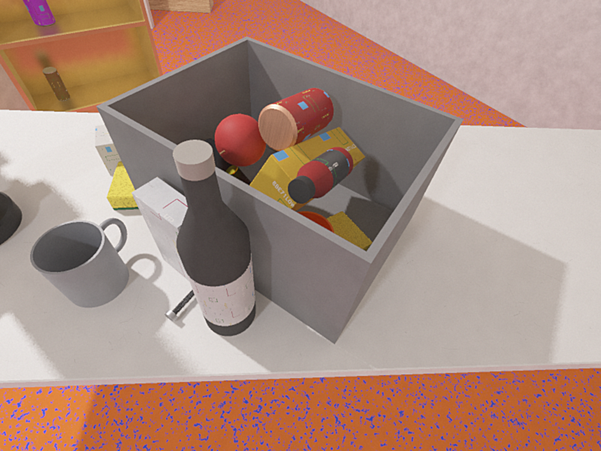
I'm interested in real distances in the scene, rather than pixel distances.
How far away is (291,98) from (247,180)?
0.500ft

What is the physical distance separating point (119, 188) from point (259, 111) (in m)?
0.31

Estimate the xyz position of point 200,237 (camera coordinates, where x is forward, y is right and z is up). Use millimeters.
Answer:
(303, -94, -12)

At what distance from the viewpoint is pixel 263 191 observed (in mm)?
458

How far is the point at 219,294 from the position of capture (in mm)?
363

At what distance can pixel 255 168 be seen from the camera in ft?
2.25

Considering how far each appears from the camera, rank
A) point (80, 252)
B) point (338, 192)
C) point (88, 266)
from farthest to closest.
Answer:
point (338, 192), point (80, 252), point (88, 266)

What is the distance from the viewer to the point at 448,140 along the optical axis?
426 mm

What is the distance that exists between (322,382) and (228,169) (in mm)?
866

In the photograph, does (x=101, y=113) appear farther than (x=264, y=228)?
Yes

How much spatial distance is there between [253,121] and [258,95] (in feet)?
0.58

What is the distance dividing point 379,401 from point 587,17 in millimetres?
2226

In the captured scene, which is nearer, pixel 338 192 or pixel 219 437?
pixel 338 192

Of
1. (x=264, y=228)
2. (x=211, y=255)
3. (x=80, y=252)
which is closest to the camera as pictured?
(x=211, y=255)

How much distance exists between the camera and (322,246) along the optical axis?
0.33m

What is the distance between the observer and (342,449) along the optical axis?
98.9cm

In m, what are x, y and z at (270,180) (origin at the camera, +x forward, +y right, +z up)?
(0.440, -0.040, 0.062)

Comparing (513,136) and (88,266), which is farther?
(513,136)

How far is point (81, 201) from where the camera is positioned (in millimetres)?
602

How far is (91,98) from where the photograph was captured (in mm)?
1513

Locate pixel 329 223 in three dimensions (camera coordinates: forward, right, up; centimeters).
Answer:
(48.1, 4.3, 0.3)

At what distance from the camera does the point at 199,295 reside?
0.38 metres

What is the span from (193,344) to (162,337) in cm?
4.5
